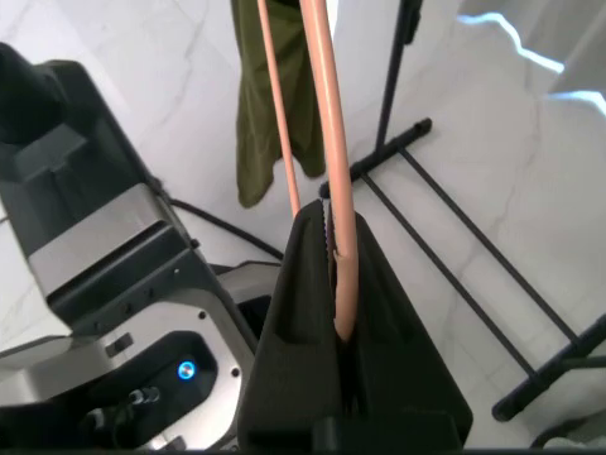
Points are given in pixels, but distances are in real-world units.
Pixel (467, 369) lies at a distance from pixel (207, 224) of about 807 millimeters.
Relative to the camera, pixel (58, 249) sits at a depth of 405 millimeters.
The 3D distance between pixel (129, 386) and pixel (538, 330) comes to 1027 millimeters.
